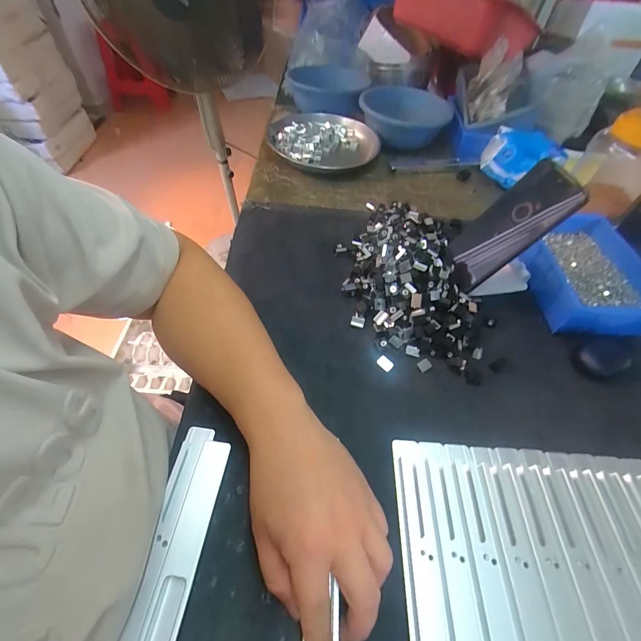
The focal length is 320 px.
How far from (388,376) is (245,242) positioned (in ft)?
1.008

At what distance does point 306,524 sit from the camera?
225 mm

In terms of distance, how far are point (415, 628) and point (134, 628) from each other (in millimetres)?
200

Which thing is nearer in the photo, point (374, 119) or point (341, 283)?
point (341, 283)

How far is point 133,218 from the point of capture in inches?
11.27

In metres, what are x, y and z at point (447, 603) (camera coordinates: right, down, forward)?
(0.096, 0.213, 0.242)

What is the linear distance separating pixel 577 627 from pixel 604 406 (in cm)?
23.1

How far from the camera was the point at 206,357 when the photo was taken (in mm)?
317

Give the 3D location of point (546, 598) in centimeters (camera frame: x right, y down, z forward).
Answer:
(17.4, 21.4, 24.8)

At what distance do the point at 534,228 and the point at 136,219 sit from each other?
419 millimetres

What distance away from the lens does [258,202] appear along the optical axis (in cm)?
55.8

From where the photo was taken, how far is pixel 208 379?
317mm

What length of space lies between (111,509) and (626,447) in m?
0.491

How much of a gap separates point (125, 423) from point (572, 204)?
1.616 feet

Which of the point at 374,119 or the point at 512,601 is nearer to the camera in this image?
the point at 512,601

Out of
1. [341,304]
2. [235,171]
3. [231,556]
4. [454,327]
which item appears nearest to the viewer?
[231,556]

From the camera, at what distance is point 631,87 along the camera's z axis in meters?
0.981

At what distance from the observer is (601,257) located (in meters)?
0.484

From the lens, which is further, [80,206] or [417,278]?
[417,278]

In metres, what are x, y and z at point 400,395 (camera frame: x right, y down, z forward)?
(0.089, 0.084, 0.359)

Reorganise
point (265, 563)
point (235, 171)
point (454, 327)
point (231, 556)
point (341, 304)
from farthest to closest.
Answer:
point (235, 171) > point (341, 304) > point (454, 327) > point (231, 556) > point (265, 563)

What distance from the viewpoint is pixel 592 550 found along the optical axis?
0.890 feet

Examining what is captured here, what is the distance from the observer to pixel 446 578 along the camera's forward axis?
25.1cm
